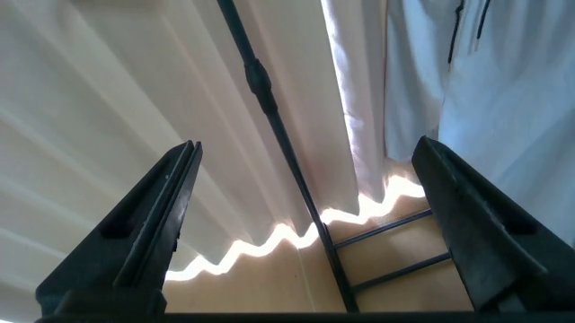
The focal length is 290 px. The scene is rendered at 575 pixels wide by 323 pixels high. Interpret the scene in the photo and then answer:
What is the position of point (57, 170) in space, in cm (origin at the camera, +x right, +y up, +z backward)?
(-54.8, -1.7, -70.3)

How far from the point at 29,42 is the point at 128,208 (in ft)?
1.97

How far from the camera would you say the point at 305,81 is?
2.241 feet

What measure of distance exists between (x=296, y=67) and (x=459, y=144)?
0.39 metres

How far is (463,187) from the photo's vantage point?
0.334 ft

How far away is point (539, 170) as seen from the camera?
55.4cm

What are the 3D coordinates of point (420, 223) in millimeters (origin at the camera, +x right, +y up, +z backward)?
(486, -219, -1048)

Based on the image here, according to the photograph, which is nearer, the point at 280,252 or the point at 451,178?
the point at 451,178

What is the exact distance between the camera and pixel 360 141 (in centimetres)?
84.7

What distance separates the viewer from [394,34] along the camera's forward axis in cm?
60.8

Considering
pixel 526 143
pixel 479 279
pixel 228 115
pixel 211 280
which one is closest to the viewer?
pixel 479 279

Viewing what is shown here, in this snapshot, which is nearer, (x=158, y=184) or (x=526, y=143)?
(x=158, y=184)

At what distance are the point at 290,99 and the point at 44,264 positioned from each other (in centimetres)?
97.5

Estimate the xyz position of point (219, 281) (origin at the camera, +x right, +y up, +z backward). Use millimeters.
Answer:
(-258, -472, -1166)

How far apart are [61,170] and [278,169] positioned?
0.54 metres

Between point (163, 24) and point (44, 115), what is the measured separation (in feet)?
1.03

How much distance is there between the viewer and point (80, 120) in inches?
24.81

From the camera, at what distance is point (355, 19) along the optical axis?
0.57 metres

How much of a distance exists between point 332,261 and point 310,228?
207 millimetres

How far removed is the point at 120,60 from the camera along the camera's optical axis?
52.8cm

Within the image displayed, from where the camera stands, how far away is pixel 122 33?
19.98 inches

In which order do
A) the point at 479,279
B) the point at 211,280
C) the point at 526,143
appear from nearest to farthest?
the point at 479,279 → the point at 526,143 → the point at 211,280

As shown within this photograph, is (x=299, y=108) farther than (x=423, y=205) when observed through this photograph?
No
